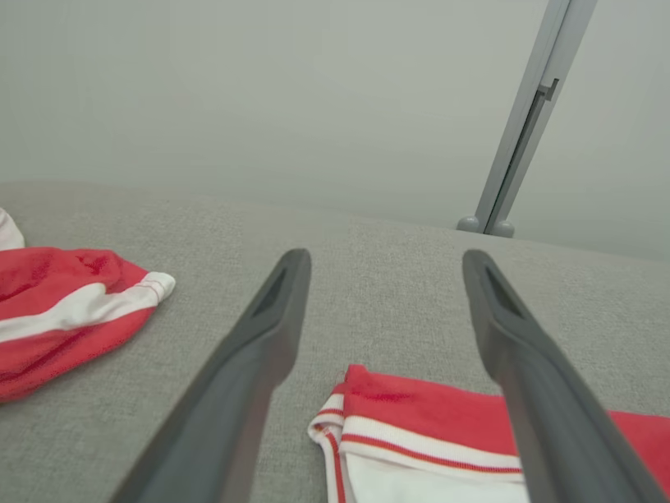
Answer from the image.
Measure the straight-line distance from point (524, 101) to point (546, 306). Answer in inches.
16.5

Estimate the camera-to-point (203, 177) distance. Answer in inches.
28.9

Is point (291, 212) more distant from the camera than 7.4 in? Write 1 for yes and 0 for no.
1

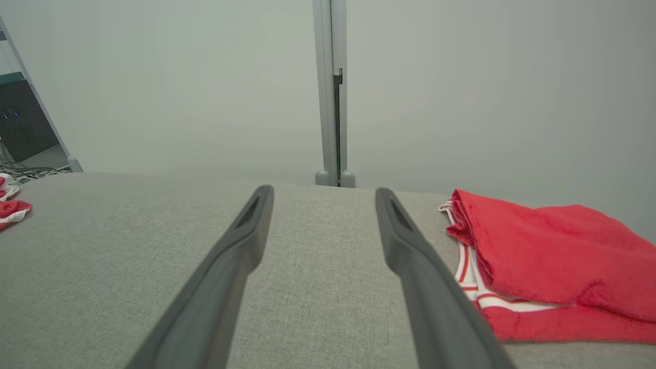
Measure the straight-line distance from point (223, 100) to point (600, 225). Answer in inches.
29.4

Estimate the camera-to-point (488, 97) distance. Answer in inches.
20.8

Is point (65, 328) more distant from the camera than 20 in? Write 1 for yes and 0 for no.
0

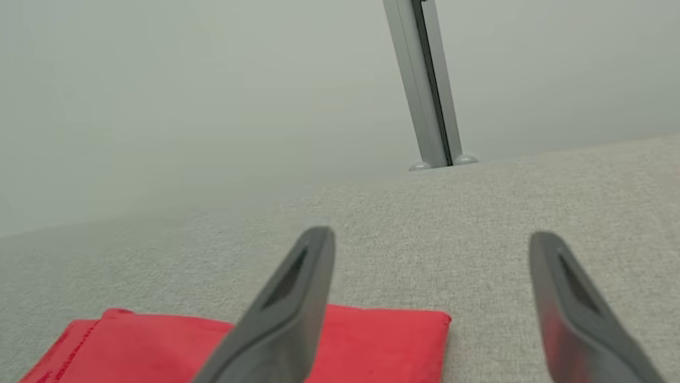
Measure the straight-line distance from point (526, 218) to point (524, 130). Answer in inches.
16.0

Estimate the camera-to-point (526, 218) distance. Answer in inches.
12.5

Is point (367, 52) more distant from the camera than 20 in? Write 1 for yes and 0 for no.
1

